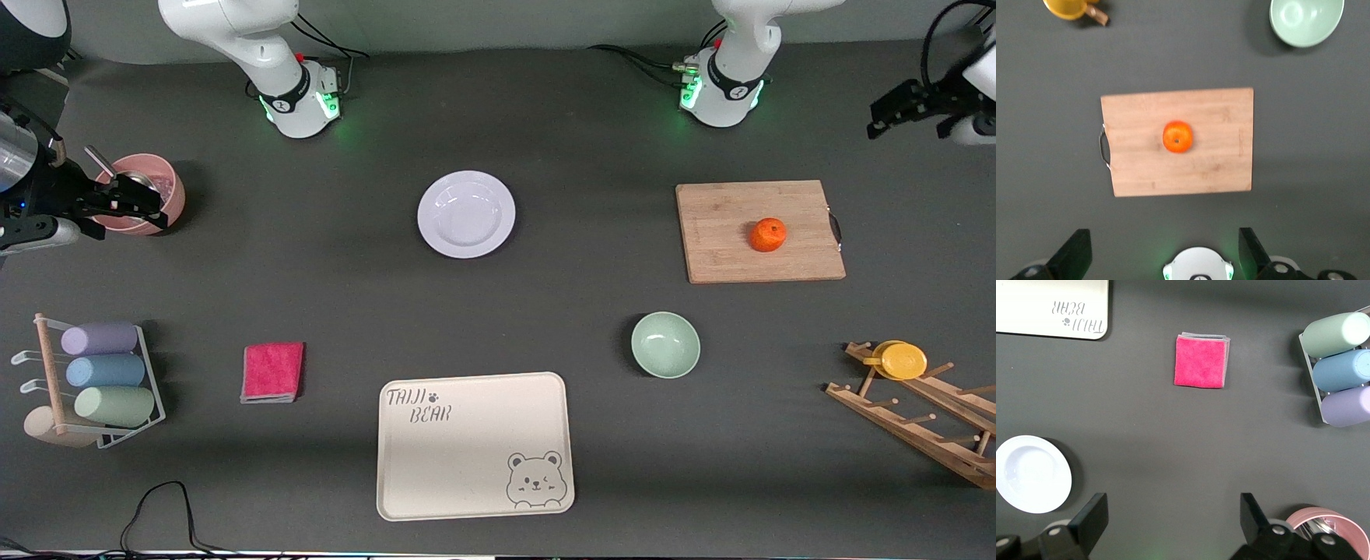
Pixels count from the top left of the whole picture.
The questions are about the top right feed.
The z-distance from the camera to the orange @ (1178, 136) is 51.4 cm.
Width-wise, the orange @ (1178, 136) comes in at 6.2 cm.
